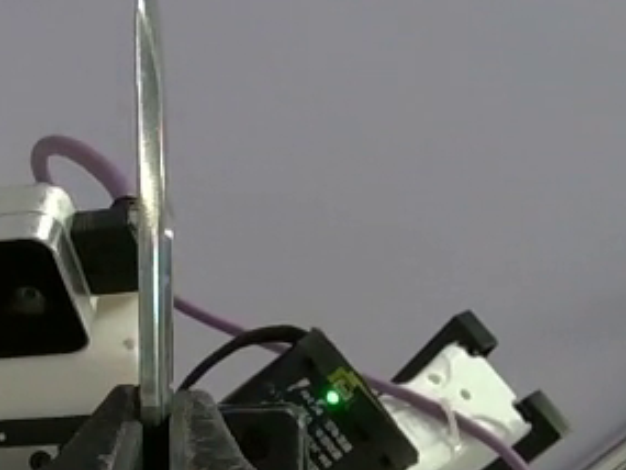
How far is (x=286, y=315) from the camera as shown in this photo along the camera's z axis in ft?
2.73

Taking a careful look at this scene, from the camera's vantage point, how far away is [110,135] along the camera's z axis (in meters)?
0.82

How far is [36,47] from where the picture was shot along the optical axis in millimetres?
800

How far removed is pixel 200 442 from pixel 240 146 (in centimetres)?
72.0

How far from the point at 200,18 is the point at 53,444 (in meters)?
0.64

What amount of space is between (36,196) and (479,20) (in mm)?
689

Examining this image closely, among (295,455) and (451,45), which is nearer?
(295,455)

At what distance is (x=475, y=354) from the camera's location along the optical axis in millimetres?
515

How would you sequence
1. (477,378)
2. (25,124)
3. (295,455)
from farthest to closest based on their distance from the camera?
1. (25,124)
2. (477,378)
3. (295,455)

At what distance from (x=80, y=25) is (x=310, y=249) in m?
0.30

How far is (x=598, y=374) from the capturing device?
0.88 m

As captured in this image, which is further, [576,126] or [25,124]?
[576,126]

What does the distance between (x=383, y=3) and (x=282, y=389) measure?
1.986ft

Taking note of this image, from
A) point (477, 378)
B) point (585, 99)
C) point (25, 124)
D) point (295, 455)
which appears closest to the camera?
point (295, 455)

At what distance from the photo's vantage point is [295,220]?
32.64 inches

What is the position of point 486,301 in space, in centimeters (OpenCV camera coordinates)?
(16.5, 6.6, 86.1)

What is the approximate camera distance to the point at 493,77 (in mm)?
849

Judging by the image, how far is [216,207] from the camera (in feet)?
2.68

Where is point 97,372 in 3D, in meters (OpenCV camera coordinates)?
(-0.059, 0.037, 0.228)

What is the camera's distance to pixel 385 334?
33.37 inches

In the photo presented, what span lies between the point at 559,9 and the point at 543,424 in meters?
0.49

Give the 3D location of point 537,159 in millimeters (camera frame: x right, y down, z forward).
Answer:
(209, -70, 860)
